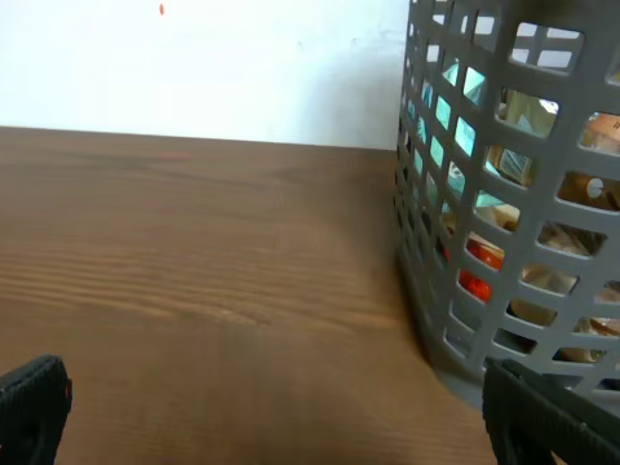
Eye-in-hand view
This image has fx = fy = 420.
sensor-to-container at x=544, y=206 distance - 6.8 inches.
sensor-to-white wall at x=171, y=65 distance - 21.5 inches.
sensor-to-pixel x=39, y=419 distance - 3.2 inches.
sensor-to-pixel x=63, y=216 distance - 16.2 inches.
sensor-to-pixel x=457, y=296 distance - 9.2 inches.
sensor-to-pixel x=412, y=220 distance - 12.9 inches.
